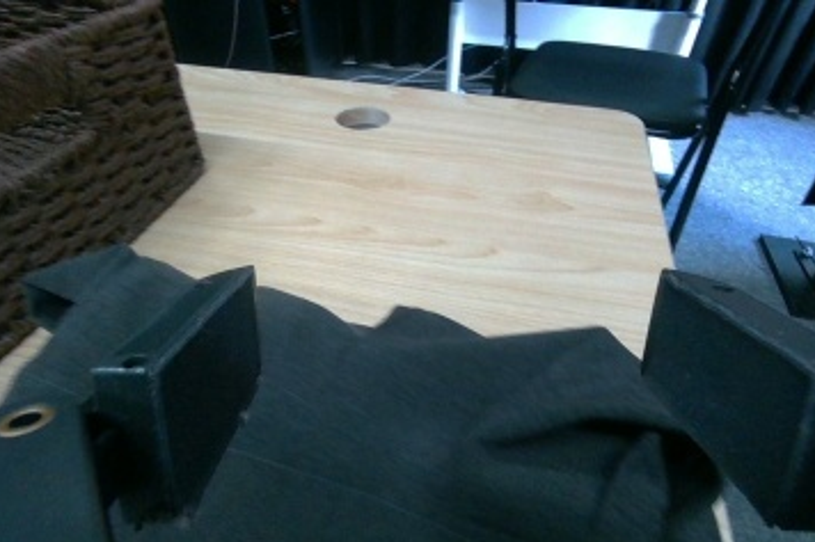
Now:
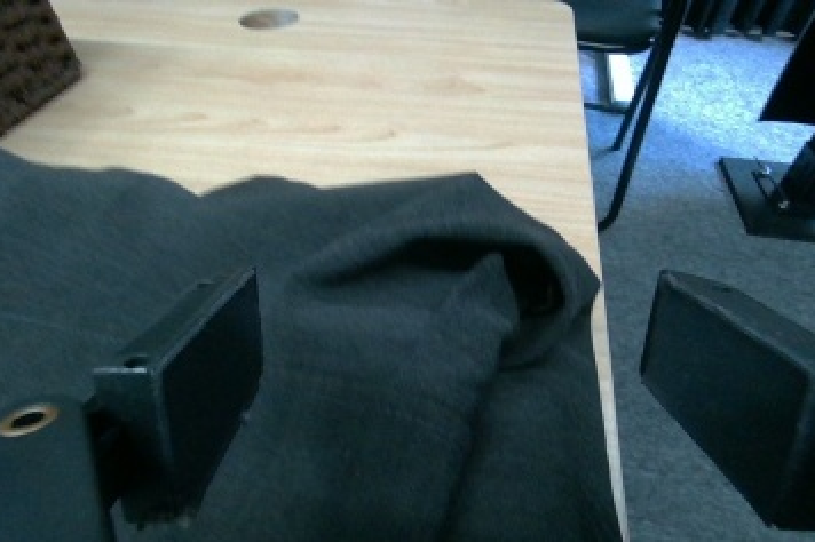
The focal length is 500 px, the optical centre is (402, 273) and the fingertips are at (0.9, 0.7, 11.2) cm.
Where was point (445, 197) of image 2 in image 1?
[587, 357]
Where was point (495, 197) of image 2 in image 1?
[629, 358]
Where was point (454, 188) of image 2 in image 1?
[591, 346]
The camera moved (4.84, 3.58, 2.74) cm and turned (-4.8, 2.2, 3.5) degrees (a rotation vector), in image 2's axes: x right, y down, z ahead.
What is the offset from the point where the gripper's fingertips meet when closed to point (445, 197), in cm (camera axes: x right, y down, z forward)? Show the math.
Same point in image 1: (587, 357)
Lens distortion: small
With the camera's turn undone = (587, 357) rotated by (4.8, -2.2, -3.5) degrees = (567, 303)
Parallax in x = 567 - 445 = 122 px
Pixels from centre = 567 - 402 = 165 px
Depth = (focal length * move right - pixels from centre * move ahead) / parallax = (500 * 4.84 - 165 * 2.74) / 122 = (2420 - 452.1) / 122 = 1967.9 / 122 = 16.1 cm
Right of the camera = (x - centre x) * depth / focal length = (445 - 402) * 16.1 / 500 = 1.4 cm
Down from the camera = (y - centre y) * depth / focal length = (197 - 273) * 16.1 / 500 = -2.4 cm
Offset = (right, down, depth) - fingertips = (1.4, -2.4, 16.1) - (0.9, 0.7, 11.2) = (0.5, -3.1, 4.9) cm
Between the fingers? no
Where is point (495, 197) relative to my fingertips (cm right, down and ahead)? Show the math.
Same point in image 1: (629, 358)
Lens distortion: small
With the camera's turn undone = (629, 358) rotated by (4.8, -2.2, -3.5) degrees = (608, 301)
Parallax in x = 608 - 495 = 113 px
Pixels from centre = 608 - 402 = 206 px
Depth = (focal length * move right - pixels from centre * move ahead) / parallax = (500 * 4.84 - 206 * 2.74) / 113 = (2420 - 564.44) / 113 = 1855.56 / 113 = 16.4 cm
Right of the camera = (x - centre x) * depth / focal length = (495 - 402) * 16.4 / 500 = 3.1 cm
Down from the camera = (y - centre y) * depth / focal length = (197 - 273) * 16.4 / 500 = -2.5 cm
Offset = (right, down, depth) - fingertips = (3.1, -2.5, 16.4) - (0.9, 0.7, 11.2) = (2.2, -3.2, 5.2) cm
Between the fingers? no
